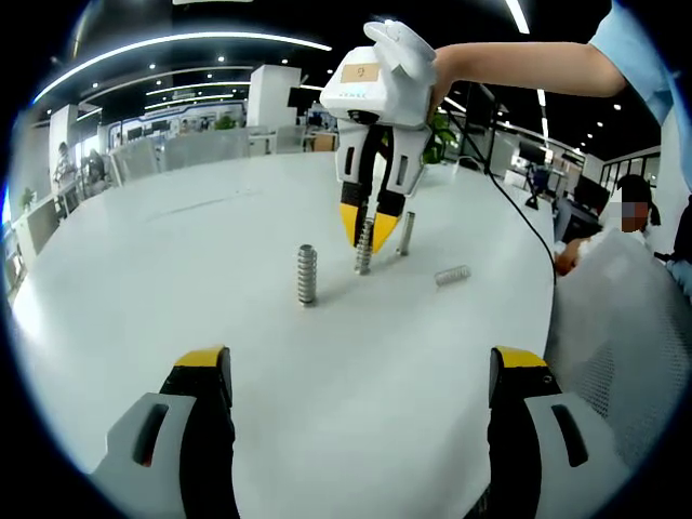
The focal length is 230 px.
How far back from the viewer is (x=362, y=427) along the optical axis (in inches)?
4.48

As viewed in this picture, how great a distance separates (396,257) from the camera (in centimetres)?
30.0

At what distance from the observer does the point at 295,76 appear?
13.300ft

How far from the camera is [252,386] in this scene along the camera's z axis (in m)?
0.128

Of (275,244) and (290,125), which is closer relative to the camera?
(275,244)

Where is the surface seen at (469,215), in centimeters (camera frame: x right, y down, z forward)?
(28.2, -9.0, 51.0)

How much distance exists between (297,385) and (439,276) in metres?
0.192

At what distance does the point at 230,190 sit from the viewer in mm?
486

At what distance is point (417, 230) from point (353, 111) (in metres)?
0.278

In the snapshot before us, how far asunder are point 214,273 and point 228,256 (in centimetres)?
3.5

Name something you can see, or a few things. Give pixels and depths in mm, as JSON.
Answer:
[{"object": "loose spring", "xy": [452, 275], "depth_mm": 257}]

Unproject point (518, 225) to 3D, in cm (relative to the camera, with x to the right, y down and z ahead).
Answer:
(45.8, -7.5, 52.2)

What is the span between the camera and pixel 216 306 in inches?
7.30

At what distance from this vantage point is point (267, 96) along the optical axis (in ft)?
12.999

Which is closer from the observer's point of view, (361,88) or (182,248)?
(361,88)

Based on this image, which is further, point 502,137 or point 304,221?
point 502,137

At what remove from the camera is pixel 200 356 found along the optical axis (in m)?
0.080

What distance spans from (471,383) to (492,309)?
0.356 feet
